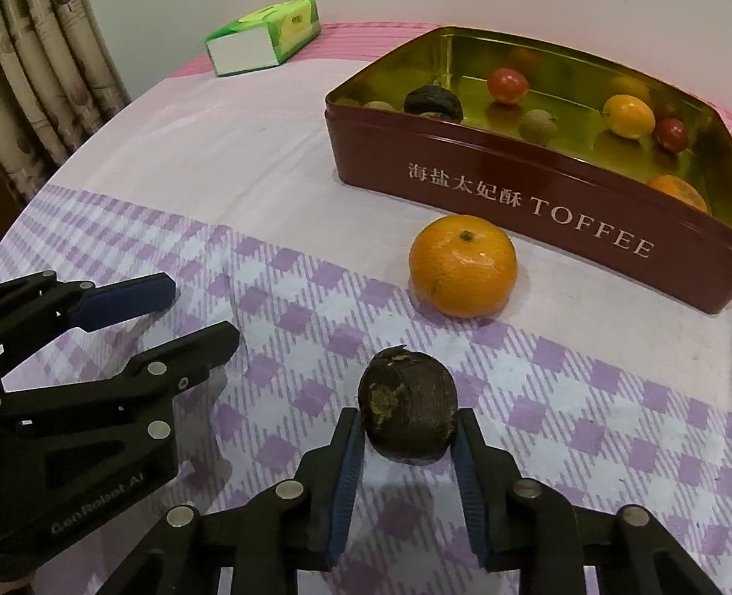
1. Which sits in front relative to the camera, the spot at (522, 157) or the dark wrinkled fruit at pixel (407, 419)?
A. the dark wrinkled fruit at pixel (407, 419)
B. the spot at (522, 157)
A.
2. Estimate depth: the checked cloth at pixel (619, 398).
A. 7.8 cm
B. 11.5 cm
B.
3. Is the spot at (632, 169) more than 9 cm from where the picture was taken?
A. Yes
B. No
A.
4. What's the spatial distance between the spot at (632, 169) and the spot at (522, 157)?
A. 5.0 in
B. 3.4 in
A.
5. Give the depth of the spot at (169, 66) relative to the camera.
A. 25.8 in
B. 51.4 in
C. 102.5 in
A.
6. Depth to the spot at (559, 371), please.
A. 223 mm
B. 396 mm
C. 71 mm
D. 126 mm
D.
